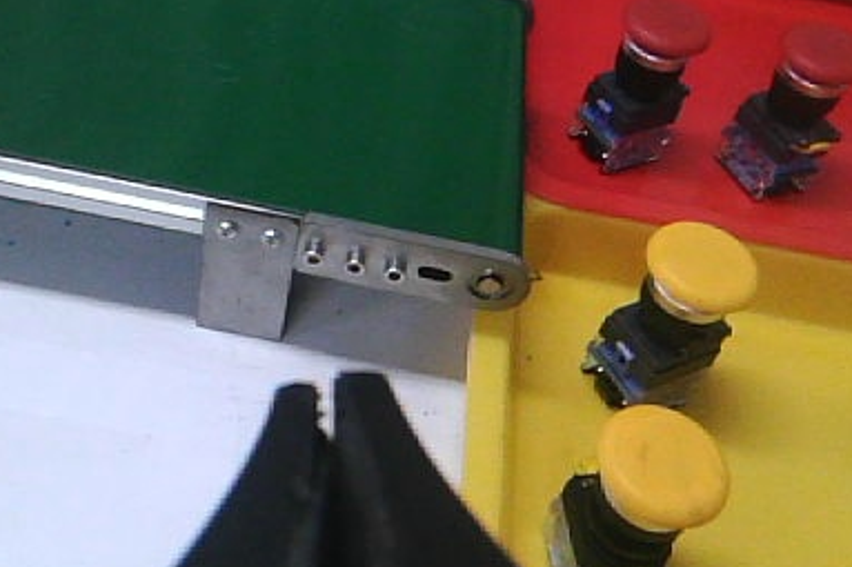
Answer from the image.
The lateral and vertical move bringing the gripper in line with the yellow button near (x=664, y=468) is 92mm to the right and 118mm down.
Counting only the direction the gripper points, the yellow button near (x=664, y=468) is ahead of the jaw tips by 164mm.
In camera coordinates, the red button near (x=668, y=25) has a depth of 459mm.
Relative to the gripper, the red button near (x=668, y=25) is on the right.
